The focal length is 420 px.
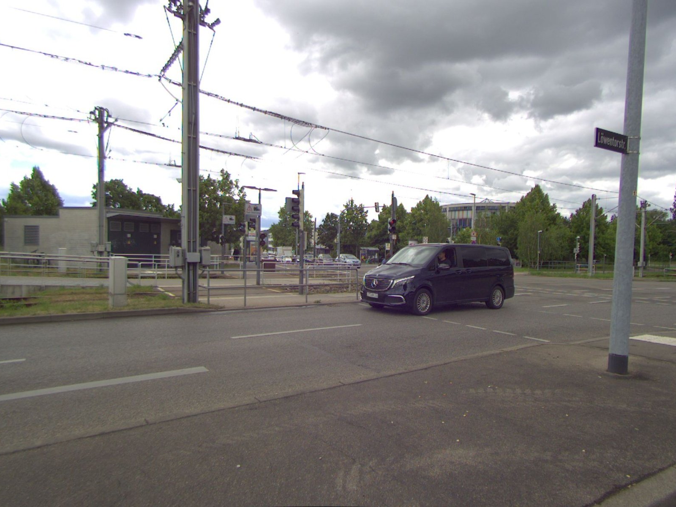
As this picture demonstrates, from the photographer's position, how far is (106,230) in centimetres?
2639

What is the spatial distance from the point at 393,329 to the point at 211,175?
2671 cm

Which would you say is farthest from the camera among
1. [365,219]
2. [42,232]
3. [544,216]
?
[365,219]

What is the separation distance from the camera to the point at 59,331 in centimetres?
714

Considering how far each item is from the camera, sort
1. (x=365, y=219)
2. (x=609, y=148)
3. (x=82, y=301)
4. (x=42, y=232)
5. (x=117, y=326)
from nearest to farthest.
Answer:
(x=609, y=148) < (x=117, y=326) < (x=82, y=301) < (x=42, y=232) < (x=365, y=219)

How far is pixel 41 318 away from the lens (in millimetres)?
8287

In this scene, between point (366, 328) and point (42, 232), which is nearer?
point (366, 328)

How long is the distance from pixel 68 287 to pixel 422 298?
11.7 meters

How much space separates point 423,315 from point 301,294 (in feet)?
16.6

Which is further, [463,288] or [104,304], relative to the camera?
[463,288]

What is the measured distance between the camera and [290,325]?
8.16m

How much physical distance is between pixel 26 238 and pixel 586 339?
32530 mm

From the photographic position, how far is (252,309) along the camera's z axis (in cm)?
1024

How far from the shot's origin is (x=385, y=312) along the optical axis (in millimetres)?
10483

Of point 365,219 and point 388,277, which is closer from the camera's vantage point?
point 388,277

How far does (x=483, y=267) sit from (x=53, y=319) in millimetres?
10805

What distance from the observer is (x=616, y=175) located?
5046mm

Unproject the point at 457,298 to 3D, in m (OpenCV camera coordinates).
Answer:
(3.27, 1.20, 11.55)

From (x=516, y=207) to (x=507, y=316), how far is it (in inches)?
2497

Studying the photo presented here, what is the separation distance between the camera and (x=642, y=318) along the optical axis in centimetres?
1057

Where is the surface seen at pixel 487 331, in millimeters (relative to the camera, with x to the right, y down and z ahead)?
(2912, 1465, 8216)

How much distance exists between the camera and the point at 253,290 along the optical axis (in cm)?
1541

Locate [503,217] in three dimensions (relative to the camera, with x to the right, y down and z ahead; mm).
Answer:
(26246, -5520, 67242)
